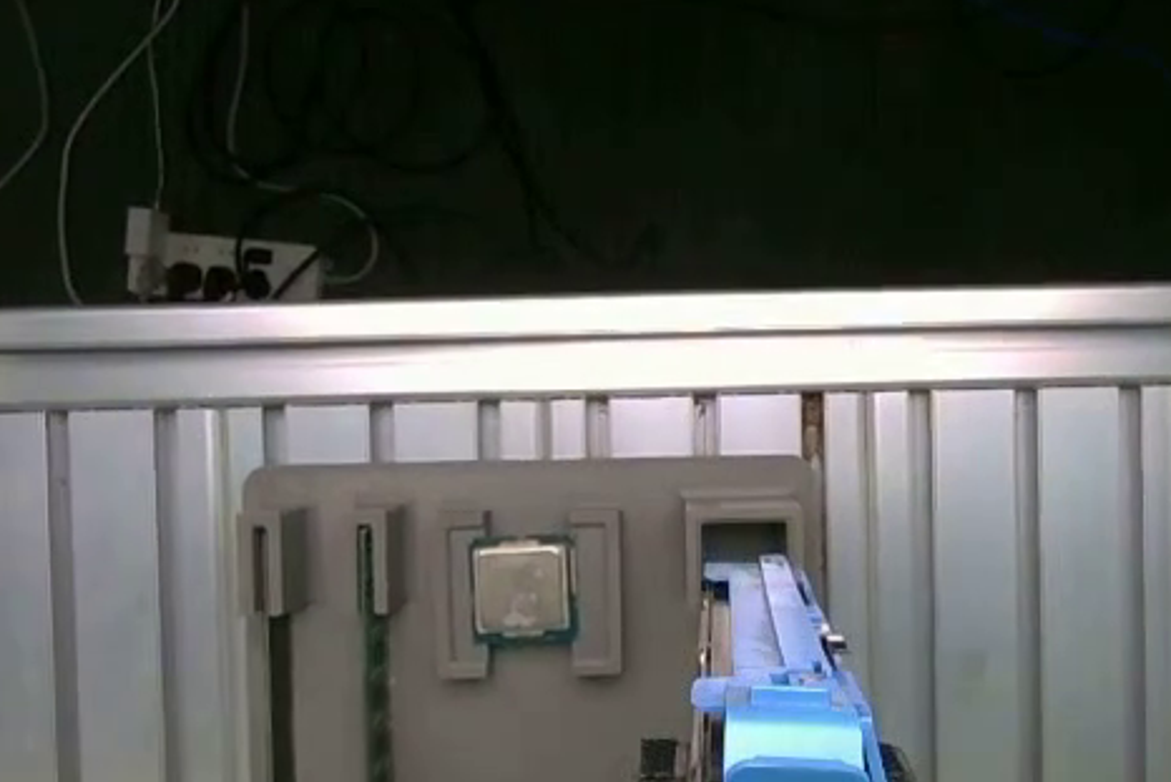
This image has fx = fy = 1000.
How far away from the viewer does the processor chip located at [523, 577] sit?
34.9 cm.
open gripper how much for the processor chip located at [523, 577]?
3.4 cm.
